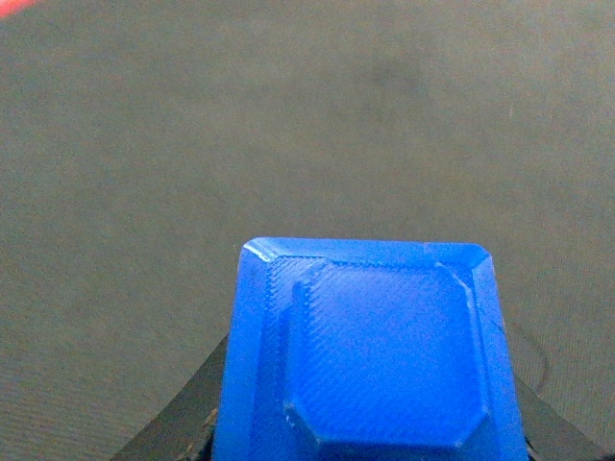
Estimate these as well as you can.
Of pixel (115, 213) and pixel (264, 327), the camera is farther from pixel (115, 213).
Pixel (370, 35) and pixel (264, 327) sit about fifty-eight centimetres from each other.
Of the two, pixel (185, 365) and pixel (512, 385), the farther is pixel (185, 365).
Relative to the camera, pixel (386, 185) sits at a depth of thirty-two centimetres.
